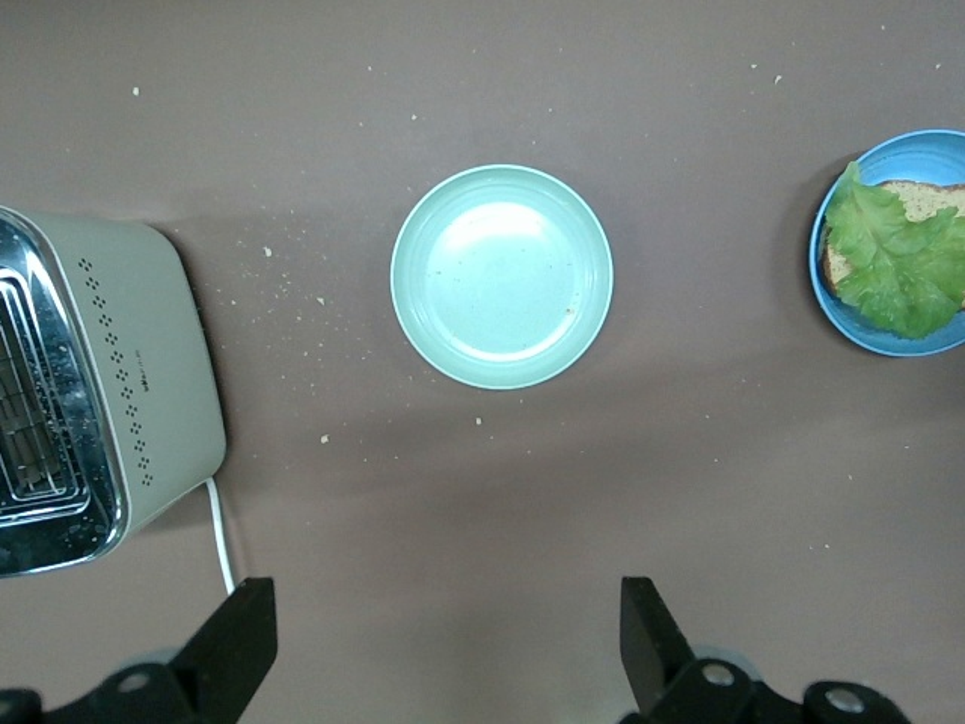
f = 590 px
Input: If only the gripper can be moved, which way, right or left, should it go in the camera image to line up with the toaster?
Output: Left.
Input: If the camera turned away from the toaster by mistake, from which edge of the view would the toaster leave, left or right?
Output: Left.
